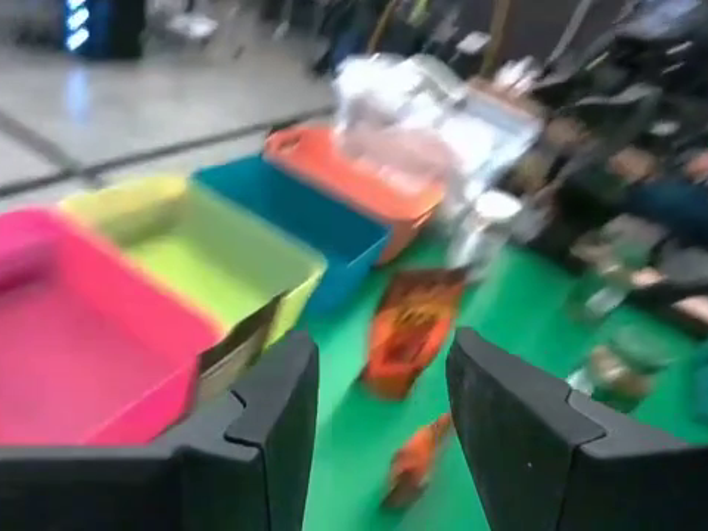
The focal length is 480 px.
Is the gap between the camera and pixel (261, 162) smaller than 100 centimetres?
Yes
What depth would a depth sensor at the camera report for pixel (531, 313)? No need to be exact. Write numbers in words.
Sixty centimetres
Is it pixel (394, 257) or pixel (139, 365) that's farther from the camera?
Pixel (394, 257)
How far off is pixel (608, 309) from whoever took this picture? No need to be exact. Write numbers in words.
Sixty centimetres
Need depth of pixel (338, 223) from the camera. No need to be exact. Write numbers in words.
Fifty-three centimetres
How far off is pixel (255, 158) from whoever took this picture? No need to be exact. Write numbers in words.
Fifty-four centimetres
